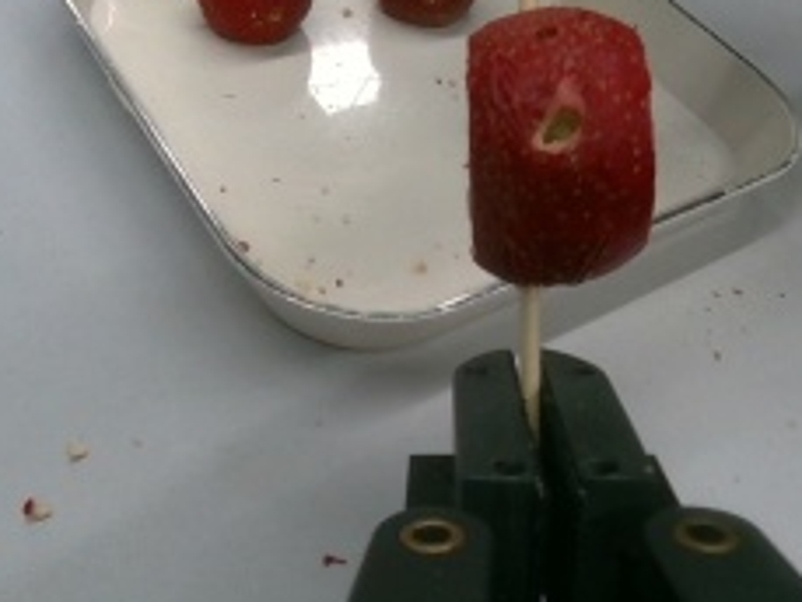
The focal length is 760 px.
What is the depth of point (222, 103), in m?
0.176
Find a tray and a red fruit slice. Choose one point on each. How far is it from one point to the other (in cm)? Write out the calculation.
Tray: at (302, 131), depth ≈ 17.5 cm
Red fruit slice: at (562, 166), depth ≈ 7.5 cm
Offset across the image ≈ 5.6 cm
Depth offset = 17.5 − 7.5 = 10.0 cm
Distance = √(offset across the image² + depth offset²) = √(5.6² + 10.0²) = 11.5 cm
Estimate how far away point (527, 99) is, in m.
0.075
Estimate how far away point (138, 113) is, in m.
0.146
